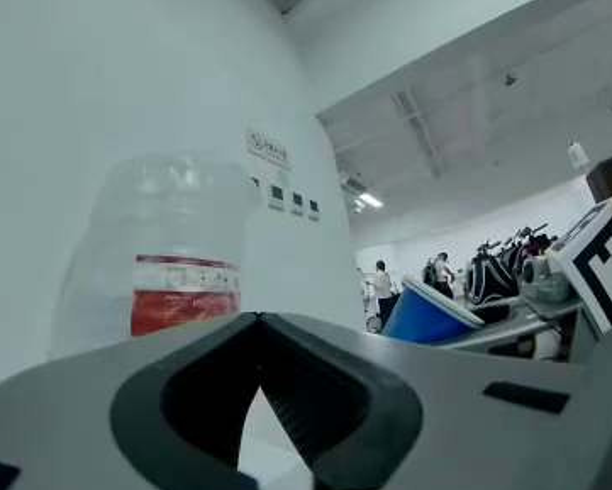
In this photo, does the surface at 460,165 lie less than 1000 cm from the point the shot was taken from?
Yep.
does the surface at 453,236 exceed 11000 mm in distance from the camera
Nope.
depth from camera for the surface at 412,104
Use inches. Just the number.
132.6
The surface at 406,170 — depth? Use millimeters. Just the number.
5341
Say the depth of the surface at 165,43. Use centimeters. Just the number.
60.0
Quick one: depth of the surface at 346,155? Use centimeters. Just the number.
442.3
